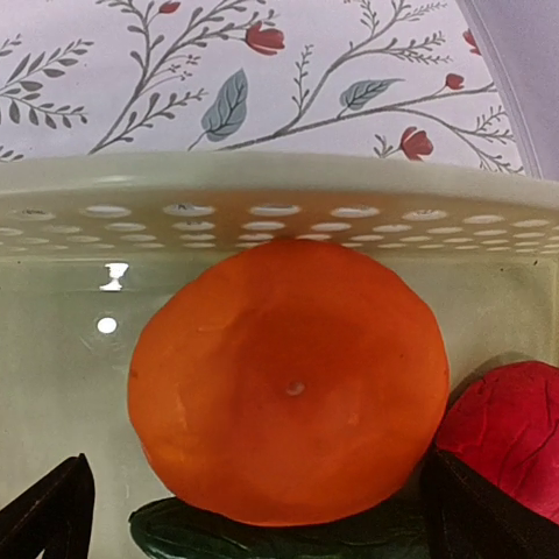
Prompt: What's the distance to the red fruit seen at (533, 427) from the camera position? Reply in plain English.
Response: From the lens, the red fruit seen at (533, 427) is about 9.4 cm away.

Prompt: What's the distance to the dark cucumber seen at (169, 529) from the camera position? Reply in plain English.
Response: From the lens, the dark cucumber seen at (169, 529) is about 10.0 cm away.

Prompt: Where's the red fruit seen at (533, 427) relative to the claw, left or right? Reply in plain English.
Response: For alignment with the red fruit seen at (533, 427), the direction of travel is right.

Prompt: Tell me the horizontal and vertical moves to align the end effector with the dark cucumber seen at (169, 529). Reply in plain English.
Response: To center the dark cucumber seen at (169, 529) on the tool axis, the gripper moves 2.6 cm to the left and 2.3 cm down.

